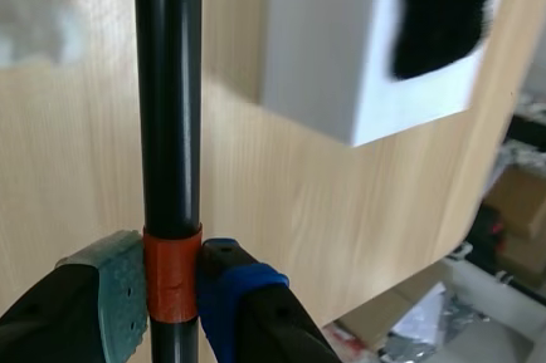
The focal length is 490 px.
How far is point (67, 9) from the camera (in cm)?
21.8
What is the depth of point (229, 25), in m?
0.274
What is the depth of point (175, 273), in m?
0.113
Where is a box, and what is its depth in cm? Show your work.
Pixel: (522, 196)
Opposite edges: (505, 226), (534, 175)
Size in pixels = sqrt((534 - 505)**2 + (226 - 175)**2) = 59 px
True size ~ 23.5 cm
Depth = focal length * true size / size in pixels = 490 * 23.5 / 59 = 195.2 cm
